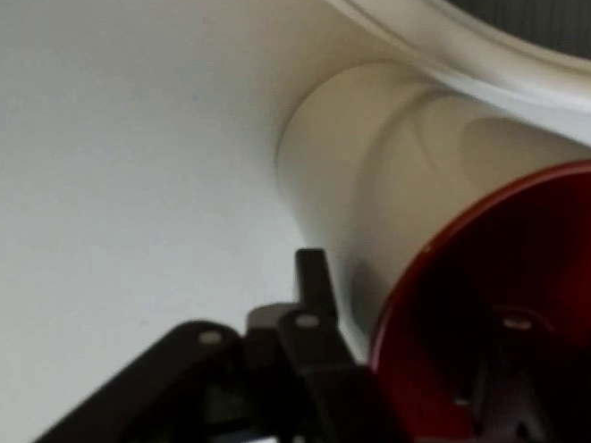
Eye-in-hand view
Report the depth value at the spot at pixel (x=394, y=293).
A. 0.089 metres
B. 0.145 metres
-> B.
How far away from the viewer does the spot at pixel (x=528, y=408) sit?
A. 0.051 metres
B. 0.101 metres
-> B.
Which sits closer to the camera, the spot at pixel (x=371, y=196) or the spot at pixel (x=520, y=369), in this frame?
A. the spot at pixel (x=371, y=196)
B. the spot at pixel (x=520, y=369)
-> B.
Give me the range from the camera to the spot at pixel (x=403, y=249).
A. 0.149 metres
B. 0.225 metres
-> A.
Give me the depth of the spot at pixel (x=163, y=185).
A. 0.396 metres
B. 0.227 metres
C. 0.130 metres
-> B.
